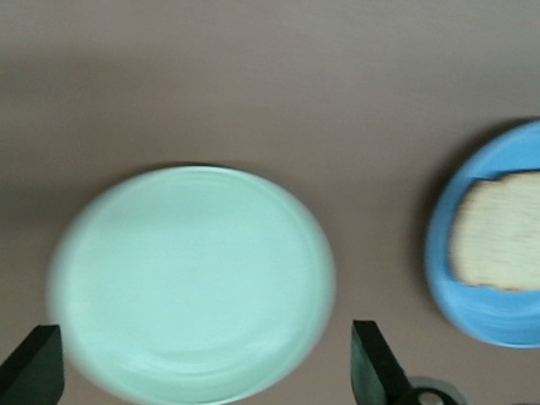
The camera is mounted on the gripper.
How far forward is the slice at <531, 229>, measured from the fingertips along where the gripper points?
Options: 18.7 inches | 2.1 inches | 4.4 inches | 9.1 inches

9.1 inches

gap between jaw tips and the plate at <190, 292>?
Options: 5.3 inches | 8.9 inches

8.9 inches

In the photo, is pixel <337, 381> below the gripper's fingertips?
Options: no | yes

yes

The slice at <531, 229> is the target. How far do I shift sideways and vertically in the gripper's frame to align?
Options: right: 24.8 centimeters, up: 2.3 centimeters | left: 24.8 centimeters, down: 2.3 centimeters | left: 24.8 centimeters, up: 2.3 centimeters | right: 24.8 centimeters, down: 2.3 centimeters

right: 24.8 centimeters, down: 2.3 centimeters

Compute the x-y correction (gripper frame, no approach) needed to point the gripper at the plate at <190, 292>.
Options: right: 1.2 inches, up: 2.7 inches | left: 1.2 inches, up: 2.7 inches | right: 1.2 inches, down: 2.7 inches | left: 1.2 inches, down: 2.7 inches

left: 1.2 inches, down: 2.7 inches

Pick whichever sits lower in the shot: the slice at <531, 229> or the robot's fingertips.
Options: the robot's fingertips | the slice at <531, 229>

the robot's fingertips

